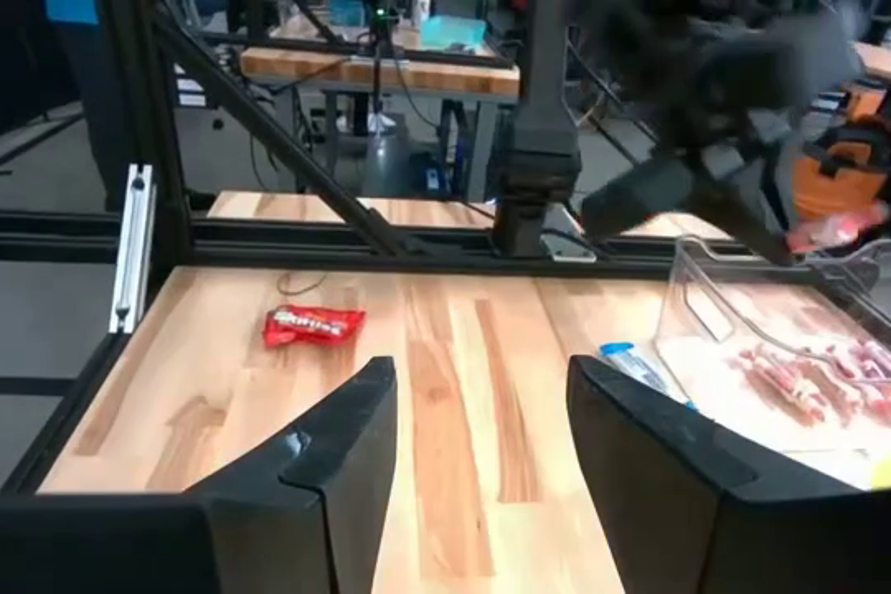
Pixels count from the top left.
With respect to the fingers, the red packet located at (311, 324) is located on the left.
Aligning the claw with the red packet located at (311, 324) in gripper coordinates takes 13 centimeters to the left and 13 centimeters down.
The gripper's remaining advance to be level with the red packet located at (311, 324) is 33 centimeters.
